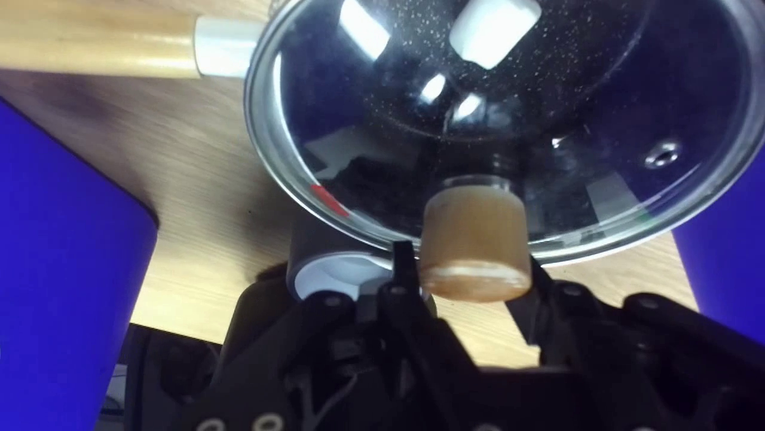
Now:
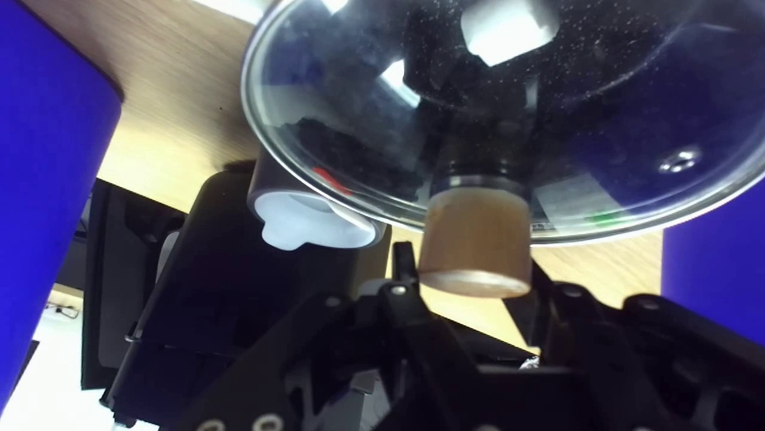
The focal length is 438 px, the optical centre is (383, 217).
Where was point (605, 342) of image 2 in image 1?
on the gripper
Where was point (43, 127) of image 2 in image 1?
[87, 253]
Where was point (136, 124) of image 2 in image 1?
[171, 251]
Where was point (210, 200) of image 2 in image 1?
[249, 310]
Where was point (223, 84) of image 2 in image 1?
[250, 185]
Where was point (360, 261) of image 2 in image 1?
hidden
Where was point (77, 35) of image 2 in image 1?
[115, 168]
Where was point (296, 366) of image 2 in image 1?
on the gripper
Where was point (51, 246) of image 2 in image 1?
[95, 374]
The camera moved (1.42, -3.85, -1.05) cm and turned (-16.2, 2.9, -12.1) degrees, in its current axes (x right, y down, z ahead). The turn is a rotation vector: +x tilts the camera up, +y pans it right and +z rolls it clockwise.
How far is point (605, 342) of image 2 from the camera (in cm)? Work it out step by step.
Same point in image 1: it moves with the camera, so can't triangulate
Depth by eye ≈ 9.6 cm
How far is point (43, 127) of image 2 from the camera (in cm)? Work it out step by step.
Same point in image 1: (87, 253)
Lens distortion: small
Without the rotation = (87, 253) rotated by (16.2, -2.9, 12.1) degrees = (54, 57)
Shift in y = 57 − 127 = -70 px
Pixels from centre = 57 − 217 = -160 px
Depth = (focal length × move down − pixels from centre × move ahead) ÷ shift = (438 × (-3.85) − (-160) × (-1.05)) ÷ (-70) = (-1686.3 − 168) ÷ (-70) = -1854.3 ÷ (-70) = 26.5 cm
